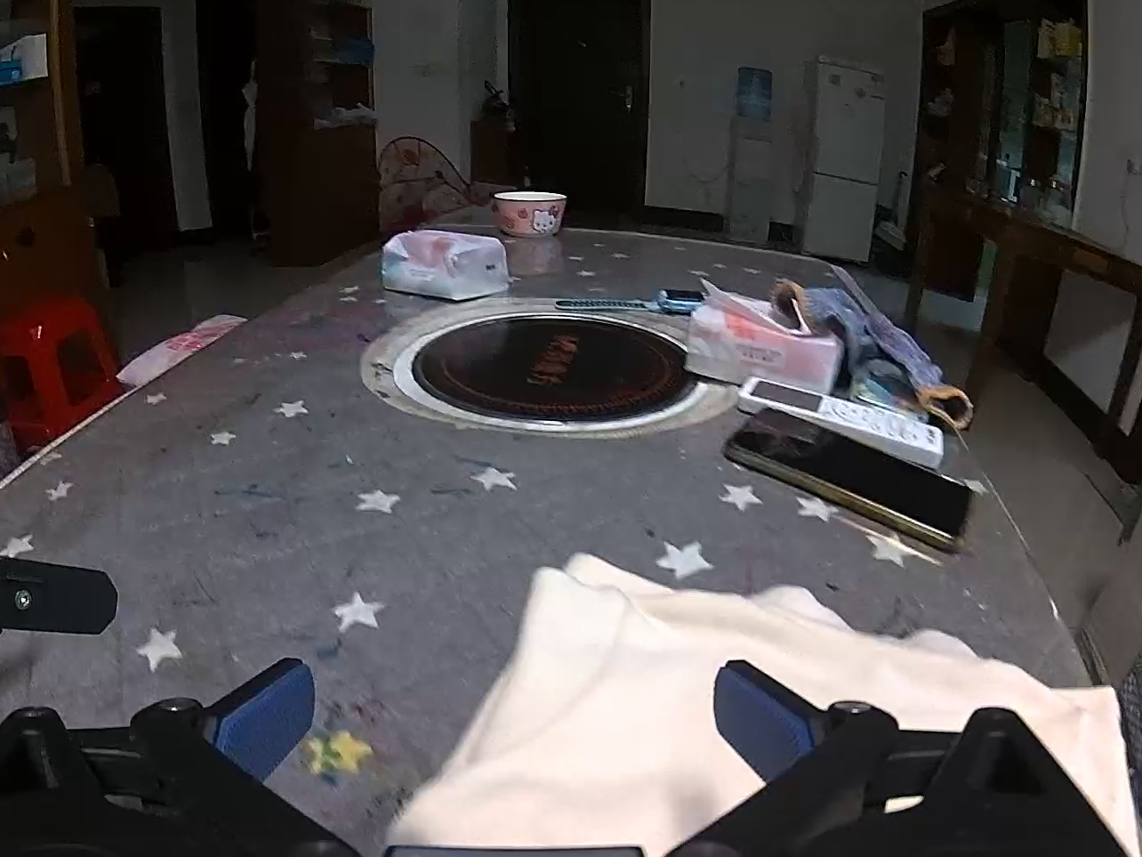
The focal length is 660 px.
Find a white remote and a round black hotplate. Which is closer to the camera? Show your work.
White remote: at (905, 439), depth ~ 39.3 cm
Round black hotplate: at (510, 366), depth ~ 53.3 cm
Depths: 39.3 < 53.3
Closer: white remote
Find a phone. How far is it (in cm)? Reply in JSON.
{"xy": [802, 455], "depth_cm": 38.5}
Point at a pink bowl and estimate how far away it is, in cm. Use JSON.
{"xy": [525, 214], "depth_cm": 93.3}
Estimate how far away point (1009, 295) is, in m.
2.47
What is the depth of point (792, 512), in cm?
34.9
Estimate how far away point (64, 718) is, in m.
0.22
